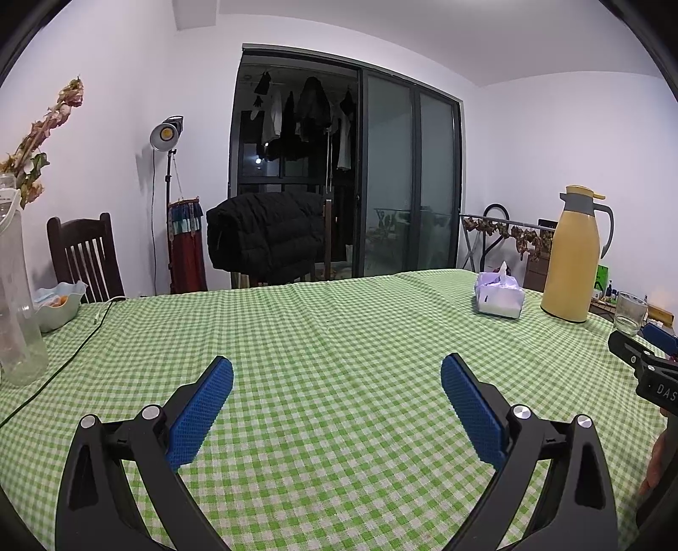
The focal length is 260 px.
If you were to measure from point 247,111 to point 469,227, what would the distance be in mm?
2963

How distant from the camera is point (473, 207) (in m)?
2.594

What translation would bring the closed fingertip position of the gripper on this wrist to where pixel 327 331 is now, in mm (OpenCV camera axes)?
(-11, 37, 270)

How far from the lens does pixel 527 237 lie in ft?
6.110

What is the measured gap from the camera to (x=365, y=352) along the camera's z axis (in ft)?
1.126

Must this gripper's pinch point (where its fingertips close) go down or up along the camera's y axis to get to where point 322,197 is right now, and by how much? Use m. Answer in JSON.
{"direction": "up", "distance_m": 0.423}

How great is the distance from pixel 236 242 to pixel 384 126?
1833 millimetres

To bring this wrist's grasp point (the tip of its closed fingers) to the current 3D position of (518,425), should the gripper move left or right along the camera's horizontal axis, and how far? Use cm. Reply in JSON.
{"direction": "right", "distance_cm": 5.6}

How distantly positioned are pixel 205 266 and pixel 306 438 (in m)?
1.661

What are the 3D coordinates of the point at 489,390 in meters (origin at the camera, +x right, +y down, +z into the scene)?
(0.056, 0.038, 0.077)

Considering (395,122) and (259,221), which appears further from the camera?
(395,122)

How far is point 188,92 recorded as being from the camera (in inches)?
48.37

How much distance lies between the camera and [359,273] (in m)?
2.322

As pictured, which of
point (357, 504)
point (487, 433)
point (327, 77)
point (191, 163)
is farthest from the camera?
point (327, 77)

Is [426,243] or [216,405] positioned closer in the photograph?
[216,405]

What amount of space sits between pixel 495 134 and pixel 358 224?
2.077 metres

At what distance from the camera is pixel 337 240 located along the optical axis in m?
3.364

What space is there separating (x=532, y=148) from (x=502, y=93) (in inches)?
32.14

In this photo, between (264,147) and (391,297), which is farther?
(264,147)

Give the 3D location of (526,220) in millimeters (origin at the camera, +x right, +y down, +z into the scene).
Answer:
(2009, -678, 2136)

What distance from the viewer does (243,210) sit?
946 millimetres

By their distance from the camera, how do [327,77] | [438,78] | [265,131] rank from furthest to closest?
[265,131], [327,77], [438,78]

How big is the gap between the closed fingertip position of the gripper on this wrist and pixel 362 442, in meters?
0.122

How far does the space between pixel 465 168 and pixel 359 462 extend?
300.6cm

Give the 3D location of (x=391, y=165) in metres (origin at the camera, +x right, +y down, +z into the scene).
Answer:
(0.505, -1.076, 2.140)

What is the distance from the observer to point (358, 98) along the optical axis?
185.0 centimetres

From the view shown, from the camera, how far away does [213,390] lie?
9.1 centimetres
